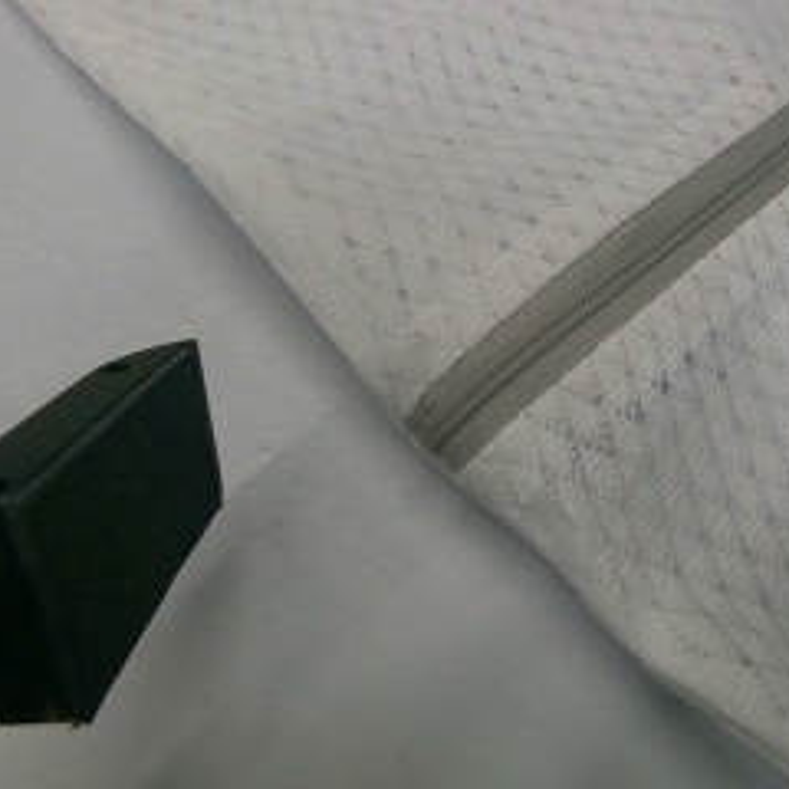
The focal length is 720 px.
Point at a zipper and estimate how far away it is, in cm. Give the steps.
Pixel: (705, 205)
Opposite edges: (674, 188), (719, 240)
Apparent size = √((719 - 674)² + (240 - 188)²) = 69 px
True size ≈ 1.4 cm
Distance from the camera = focal length · true size / apparent size = 720 · 1.4 / 69 = 14.6 cm
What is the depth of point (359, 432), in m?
0.120
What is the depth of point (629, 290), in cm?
12.9
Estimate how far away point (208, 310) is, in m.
0.127
